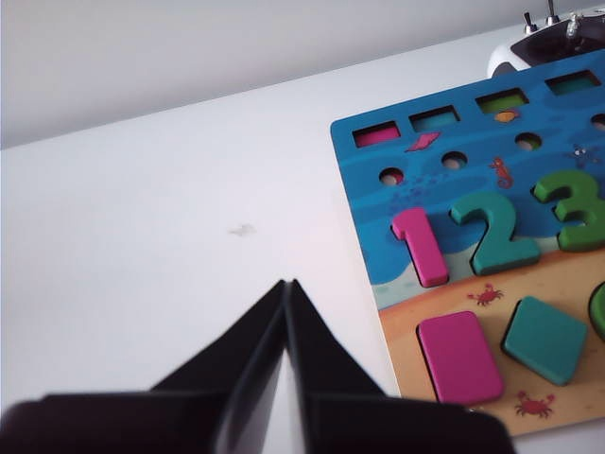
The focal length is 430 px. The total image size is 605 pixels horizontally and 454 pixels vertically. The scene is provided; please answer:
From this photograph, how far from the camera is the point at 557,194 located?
0.198 metres

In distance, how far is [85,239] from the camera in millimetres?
333

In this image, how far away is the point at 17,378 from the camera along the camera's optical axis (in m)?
0.241

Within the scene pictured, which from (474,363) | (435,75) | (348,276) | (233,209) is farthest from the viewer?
(435,75)

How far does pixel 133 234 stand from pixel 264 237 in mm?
108

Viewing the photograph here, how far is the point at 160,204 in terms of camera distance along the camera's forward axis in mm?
348

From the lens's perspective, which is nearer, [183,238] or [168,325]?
[168,325]

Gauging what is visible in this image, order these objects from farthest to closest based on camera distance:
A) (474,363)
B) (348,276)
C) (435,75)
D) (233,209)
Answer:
(435,75), (233,209), (348,276), (474,363)

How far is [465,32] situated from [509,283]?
39.8 cm

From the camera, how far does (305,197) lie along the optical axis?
1.031 ft

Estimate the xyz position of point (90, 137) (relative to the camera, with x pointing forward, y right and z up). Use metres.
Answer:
(0.481, -0.245, 0.101)

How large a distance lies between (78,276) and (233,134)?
0.617 ft

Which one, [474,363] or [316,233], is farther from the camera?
[316,233]

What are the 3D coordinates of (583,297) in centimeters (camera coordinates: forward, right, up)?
(17.4, 11.0, -2.8)

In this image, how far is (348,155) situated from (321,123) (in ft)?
0.550

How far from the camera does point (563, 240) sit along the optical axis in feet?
0.604

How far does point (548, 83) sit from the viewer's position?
242 millimetres

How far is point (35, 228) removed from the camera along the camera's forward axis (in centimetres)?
36.0

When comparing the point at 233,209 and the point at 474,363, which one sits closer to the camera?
the point at 474,363

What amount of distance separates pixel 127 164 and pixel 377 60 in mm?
285

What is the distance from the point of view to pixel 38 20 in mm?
409

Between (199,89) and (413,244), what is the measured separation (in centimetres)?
36.8

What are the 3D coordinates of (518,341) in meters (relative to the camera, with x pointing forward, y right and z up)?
(0.165, 0.079, -0.044)
